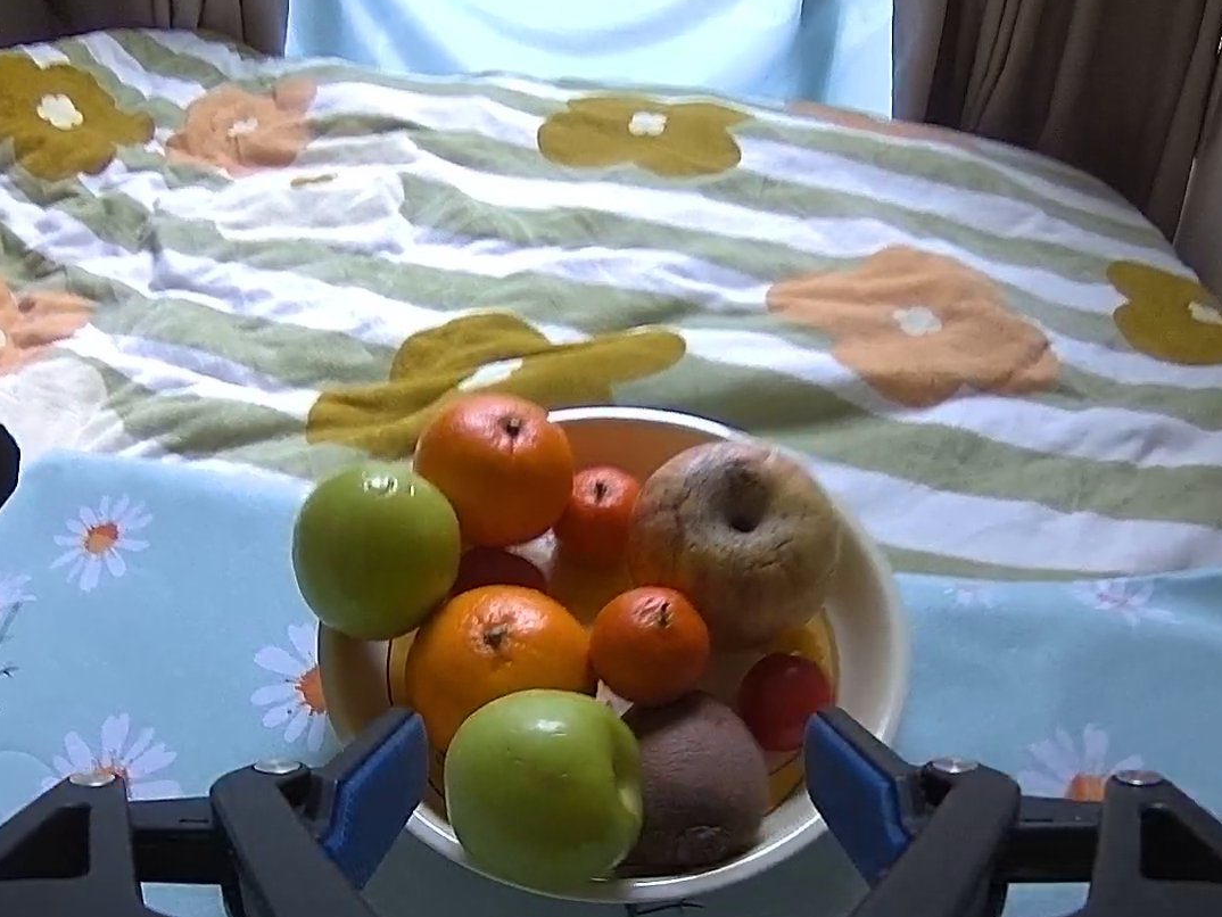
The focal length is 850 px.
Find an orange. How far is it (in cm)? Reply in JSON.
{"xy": [493, 470], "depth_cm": 28.5}
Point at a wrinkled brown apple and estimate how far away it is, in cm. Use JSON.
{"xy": [736, 538], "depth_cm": 27.0}
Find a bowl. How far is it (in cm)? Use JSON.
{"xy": [882, 608], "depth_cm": 28.6}
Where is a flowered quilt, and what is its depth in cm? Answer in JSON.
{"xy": [711, 198], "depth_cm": 90.8}
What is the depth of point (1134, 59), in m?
1.031
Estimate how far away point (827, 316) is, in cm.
76.5
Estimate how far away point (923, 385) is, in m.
0.697
